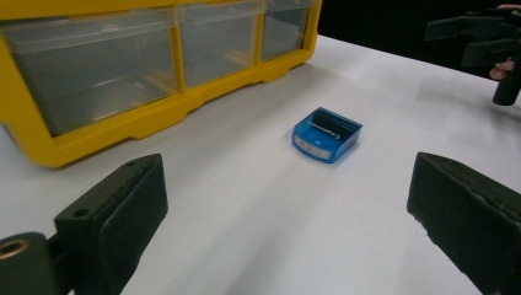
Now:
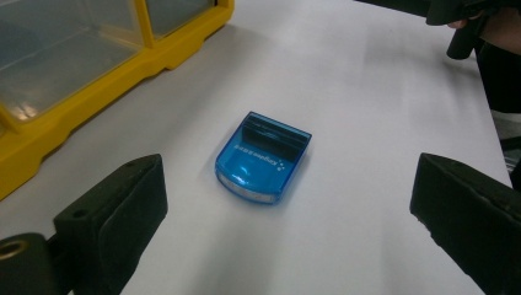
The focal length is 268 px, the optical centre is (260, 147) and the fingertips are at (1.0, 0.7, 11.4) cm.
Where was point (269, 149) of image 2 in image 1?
[331, 127]
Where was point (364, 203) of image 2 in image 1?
[398, 177]
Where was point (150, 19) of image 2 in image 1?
[260, 47]
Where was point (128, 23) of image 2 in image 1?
[245, 49]
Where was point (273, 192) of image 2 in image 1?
[330, 149]
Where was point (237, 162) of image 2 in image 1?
[308, 130]
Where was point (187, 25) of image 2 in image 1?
[280, 57]
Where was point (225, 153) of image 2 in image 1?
[301, 124]
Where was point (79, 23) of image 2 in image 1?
[214, 48]
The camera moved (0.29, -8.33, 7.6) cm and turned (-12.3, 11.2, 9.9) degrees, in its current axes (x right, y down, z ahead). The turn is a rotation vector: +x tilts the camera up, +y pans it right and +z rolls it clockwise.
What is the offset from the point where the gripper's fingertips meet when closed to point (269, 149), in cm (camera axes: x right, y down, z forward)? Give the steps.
Same point in image 1: (331, 127)
Lens distortion: small
With the camera's turn undone = (331, 127) rotated by (12.3, -11.2, -9.9) degrees = (269, 61)
Shift in y = 61 - 149 = -88 px
Pixels from centre = 61 - 147 = -86 px
Depth = (focal length * move down - pixels from centre * move ahead) / shift = (268 * (-8.33) - (-86) * 7.6) / (-88) = (-2232.44 - (-653.6)) / (-88) = -1578.84 / (-88) = 17.9 cm
Right of the camera = (x - centre x) * depth / focal length = (269 - 260) * 17.9 / 268 = 0.6 cm
Down from the camera = (y - centre y) * depth / focal length = (149 - 147) * 17.9 / 268 = 0.1 cm
From the fingertips = (right, down, depth) - fingertips = (0.6, 0.1, 17.9) - (1.0, 0.7, 11.4) = (-0.4, -0.6, 6.5) cm
Between the fingers? no
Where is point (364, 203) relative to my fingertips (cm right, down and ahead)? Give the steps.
Same point in image 1: (398, 177)
Lens distortion: small
With the camera's turn undone = (398, 177) rotated by (12.3, -11.2, -9.9) degrees = (336, 101)
Shift in y = 101 - 203 = -102 px
Pixels from centre = 101 - 147 = -46 px
Depth = (focal length * move down - pixels from centre * move ahead) / shift = (268 * (-8.33) - (-46) * 7.6) / (-102) = (-2232.44 - (-349.6)) / (-102) = -1882.84 / (-102) = 18.5 cm
Right of the camera = (x - centre x) * depth / focal length = (364 - 260) * 18.5 / 268 = 7.2 cm
Down from the camera = (y - centre y) * depth / focal length = (203 - 147) * 18.5 / 268 = 3.9 cm
From the fingertips = (right, down, depth) - fingertips = (7.2, 3.9, 18.5) - (1.0, 0.7, 11.4) = (6.2, 3.2, 7.1) cm
Between the fingers? no
